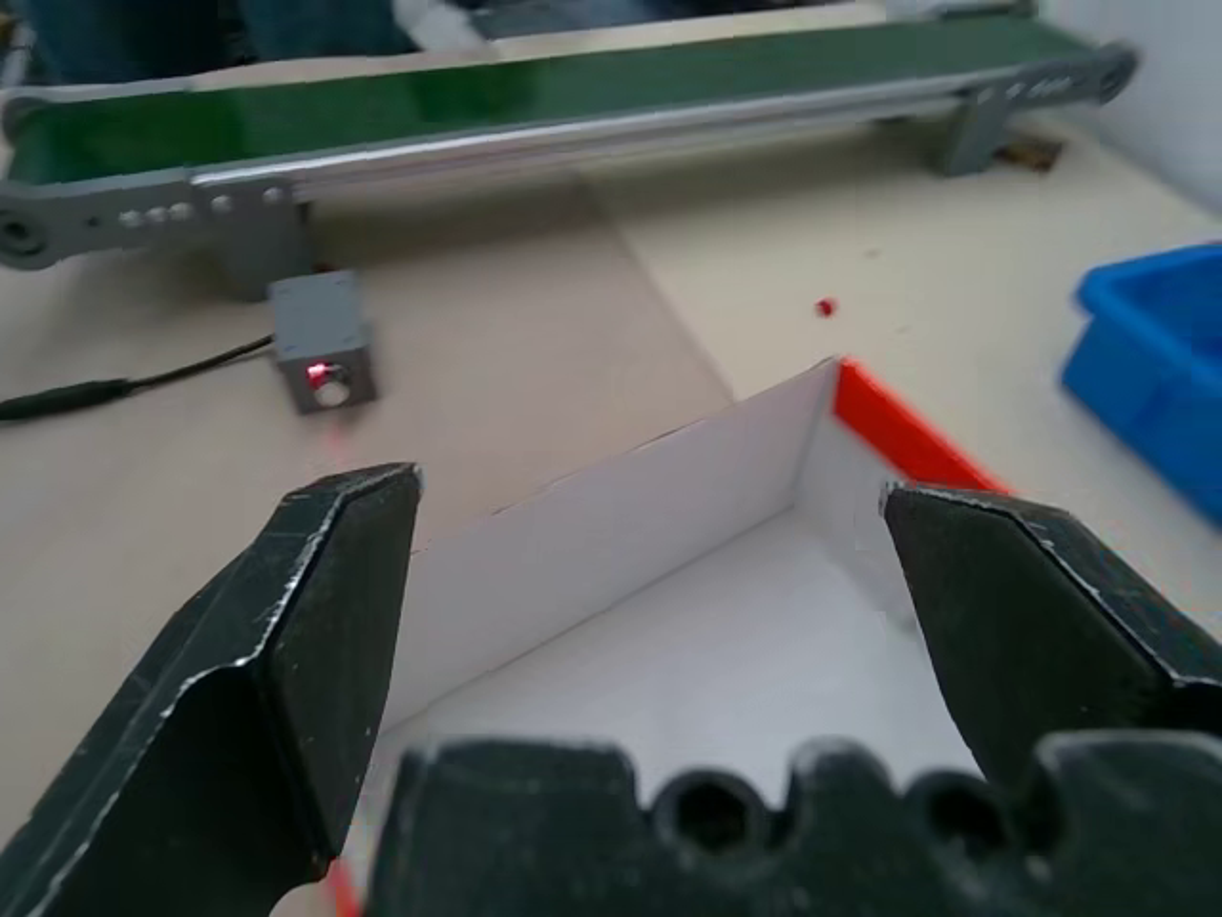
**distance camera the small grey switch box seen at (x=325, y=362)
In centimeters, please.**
32.6

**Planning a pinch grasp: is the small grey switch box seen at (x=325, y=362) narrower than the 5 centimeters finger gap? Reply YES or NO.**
YES

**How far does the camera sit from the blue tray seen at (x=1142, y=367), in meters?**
0.331

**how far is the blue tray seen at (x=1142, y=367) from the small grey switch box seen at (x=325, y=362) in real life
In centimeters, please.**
35.7

